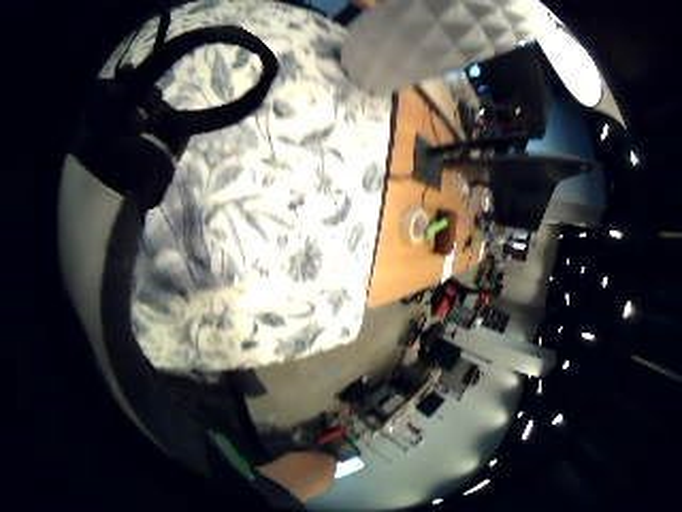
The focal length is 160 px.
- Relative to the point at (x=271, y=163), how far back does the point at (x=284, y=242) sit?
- Approximately 37 millimetres.
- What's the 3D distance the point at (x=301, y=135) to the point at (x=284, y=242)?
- Approximately 178 millimetres.
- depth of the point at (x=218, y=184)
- Approximately 186 millimetres.
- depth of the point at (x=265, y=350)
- Approximately 261 millimetres.
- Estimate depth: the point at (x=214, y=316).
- Approximately 201 millimetres.
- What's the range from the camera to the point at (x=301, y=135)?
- Approximately 240 millimetres.
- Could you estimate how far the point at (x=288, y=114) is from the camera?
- Approximately 219 millimetres.
